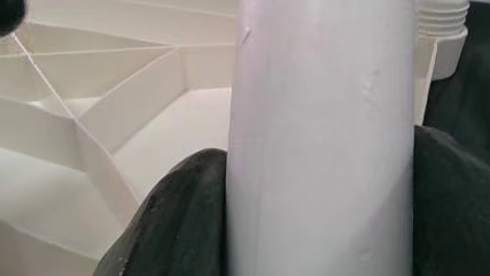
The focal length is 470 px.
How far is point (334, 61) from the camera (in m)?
0.075
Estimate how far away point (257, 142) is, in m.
0.078
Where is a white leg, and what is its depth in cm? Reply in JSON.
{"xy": [319, 183], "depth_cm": 7.2}
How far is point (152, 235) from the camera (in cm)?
6.5
